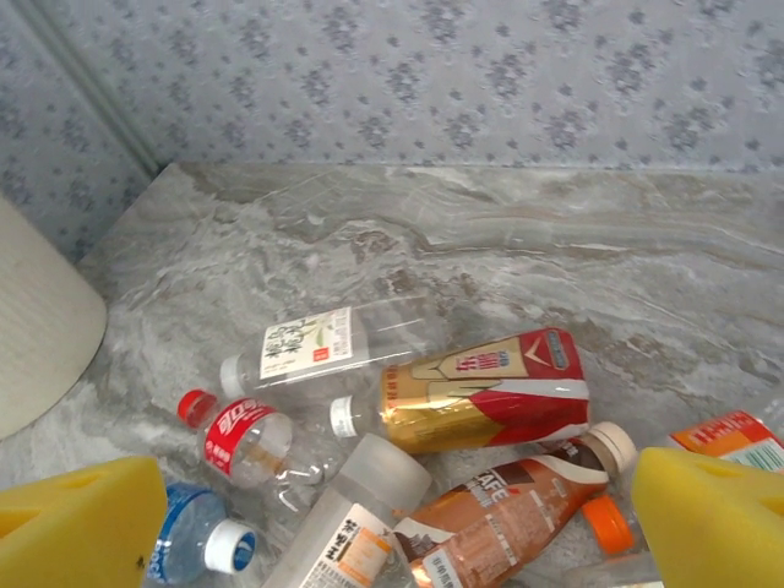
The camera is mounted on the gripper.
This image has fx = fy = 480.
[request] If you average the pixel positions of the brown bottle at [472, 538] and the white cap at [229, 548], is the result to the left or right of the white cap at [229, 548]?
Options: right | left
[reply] right
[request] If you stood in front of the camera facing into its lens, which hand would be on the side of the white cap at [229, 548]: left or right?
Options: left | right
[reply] right
